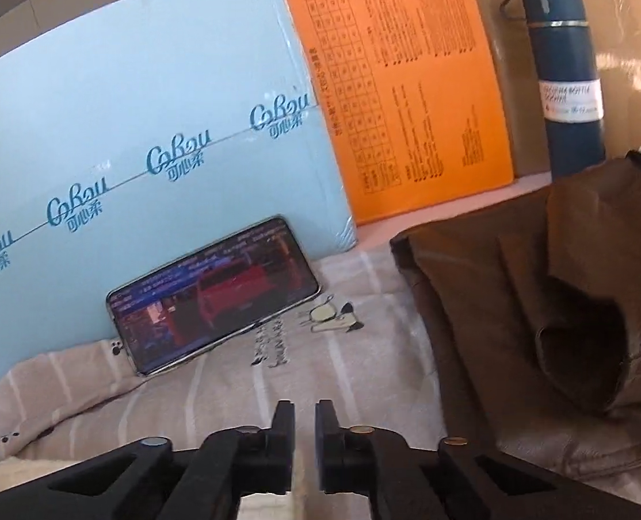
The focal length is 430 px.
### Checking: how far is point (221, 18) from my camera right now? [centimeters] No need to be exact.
Looks like 30 centimeters.

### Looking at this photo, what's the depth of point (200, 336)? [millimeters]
Point (200, 336) sits about 320 millimeters away.

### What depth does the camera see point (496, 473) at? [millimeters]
It's roughly 74 millimeters from the lens.

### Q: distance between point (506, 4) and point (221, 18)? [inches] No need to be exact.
Best guess: 11 inches.

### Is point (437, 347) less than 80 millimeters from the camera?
no

